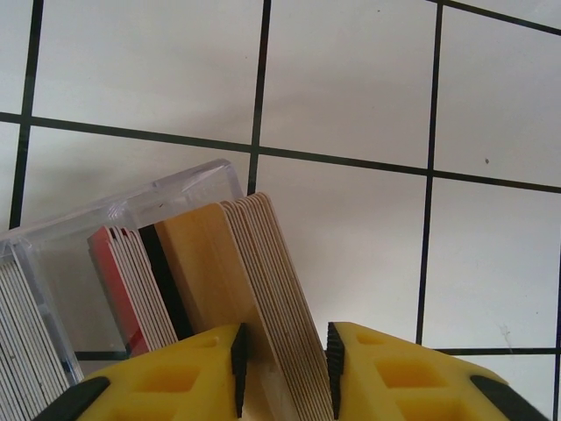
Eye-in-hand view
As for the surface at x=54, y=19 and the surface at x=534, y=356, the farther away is the surface at x=534, y=356.
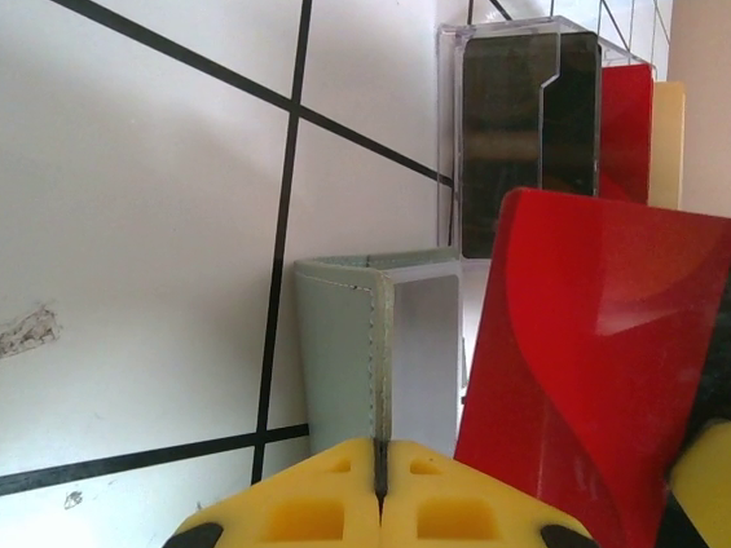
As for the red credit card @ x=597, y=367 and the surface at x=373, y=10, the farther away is the surface at x=373, y=10.
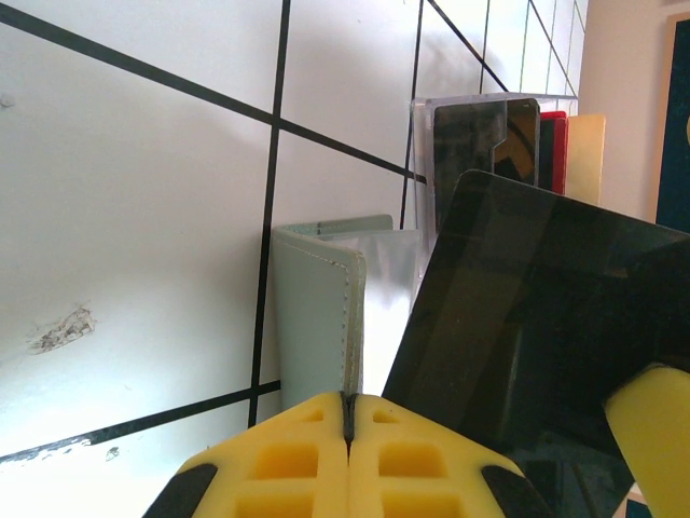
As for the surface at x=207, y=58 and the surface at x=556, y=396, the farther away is the surface at x=207, y=58.
